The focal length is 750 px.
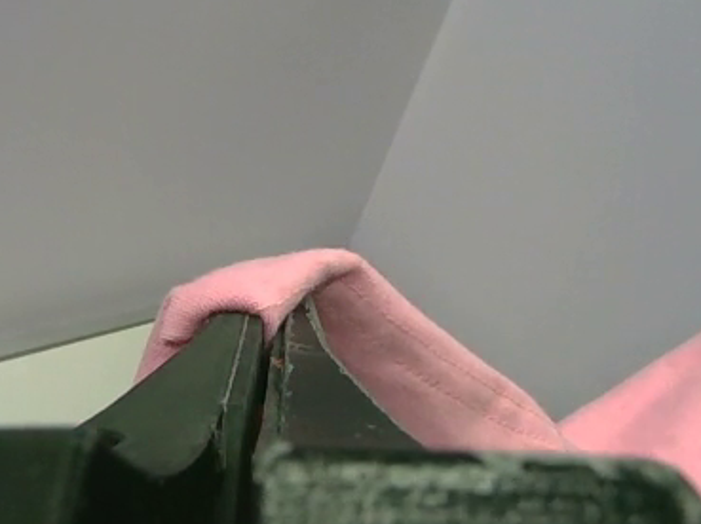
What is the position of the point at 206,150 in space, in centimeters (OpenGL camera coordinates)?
(-17.1, 13.2, -87.1)

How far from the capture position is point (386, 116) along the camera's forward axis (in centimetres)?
106.7

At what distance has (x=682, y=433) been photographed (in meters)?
0.324

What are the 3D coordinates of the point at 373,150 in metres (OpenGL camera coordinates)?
(0.032, 0.164, -1.101)

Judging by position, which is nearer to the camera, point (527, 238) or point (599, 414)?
point (599, 414)

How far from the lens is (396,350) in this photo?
0.162 metres

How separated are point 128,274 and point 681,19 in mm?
699

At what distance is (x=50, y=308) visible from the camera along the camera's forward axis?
0.875 meters

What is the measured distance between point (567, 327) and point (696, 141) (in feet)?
0.923

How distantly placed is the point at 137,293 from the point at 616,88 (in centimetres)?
63.7

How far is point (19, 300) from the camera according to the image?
83.3cm

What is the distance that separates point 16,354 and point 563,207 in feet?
2.257

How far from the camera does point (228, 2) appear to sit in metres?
0.749

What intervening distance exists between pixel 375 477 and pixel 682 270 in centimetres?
90.1

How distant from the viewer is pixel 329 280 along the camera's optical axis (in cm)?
14.0

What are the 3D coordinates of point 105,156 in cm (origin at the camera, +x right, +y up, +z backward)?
(-26.2, 11.3, -77.7)

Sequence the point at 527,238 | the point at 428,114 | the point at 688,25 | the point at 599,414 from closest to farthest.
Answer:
the point at 599,414 < the point at 688,25 < the point at 527,238 < the point at 428,114

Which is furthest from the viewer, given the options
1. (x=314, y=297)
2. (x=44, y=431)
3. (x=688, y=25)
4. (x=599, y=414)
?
(x=688, y=25)

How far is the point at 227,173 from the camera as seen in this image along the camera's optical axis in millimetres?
923

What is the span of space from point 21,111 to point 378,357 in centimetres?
62.3

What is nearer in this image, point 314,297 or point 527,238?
point 314,297

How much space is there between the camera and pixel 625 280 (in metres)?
0.908

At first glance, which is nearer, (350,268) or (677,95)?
(350,268)
